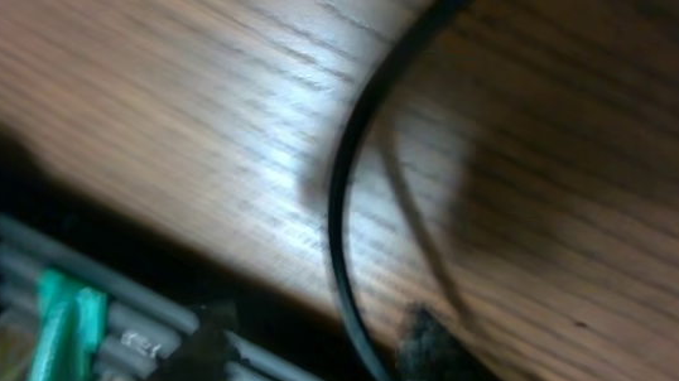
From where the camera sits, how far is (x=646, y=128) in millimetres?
89

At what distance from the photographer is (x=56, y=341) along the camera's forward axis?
0.416 ft

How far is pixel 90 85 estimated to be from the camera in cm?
11.3

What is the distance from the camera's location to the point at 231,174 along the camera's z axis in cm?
11.7

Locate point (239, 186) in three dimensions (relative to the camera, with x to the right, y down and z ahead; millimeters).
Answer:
(-30, -1, 118)

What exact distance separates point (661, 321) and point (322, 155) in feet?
0.317

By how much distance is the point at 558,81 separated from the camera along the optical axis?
0.088m

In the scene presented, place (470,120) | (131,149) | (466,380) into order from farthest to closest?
(131,149) → (470,120) → (466,380)

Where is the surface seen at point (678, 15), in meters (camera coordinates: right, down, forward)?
(0.061, -0.032, 0.078)

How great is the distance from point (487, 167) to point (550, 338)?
0.058m

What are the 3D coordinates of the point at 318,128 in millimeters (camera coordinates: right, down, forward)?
(-5, -16, 104)

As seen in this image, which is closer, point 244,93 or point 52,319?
point 244,93

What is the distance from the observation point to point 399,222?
0.369 ft

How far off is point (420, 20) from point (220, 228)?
0.084 m

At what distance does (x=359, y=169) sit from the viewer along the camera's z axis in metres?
0.108

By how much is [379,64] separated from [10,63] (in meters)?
0.111

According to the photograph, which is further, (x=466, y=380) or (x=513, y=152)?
(x=513, y=152)

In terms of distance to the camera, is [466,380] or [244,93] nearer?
[466,380]

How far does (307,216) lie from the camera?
0.388ft

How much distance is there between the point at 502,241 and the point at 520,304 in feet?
0.072

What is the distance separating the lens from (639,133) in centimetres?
8.9

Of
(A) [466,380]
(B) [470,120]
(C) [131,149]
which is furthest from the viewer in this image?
(C) [131,149]

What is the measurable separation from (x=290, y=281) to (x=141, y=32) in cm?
8.4
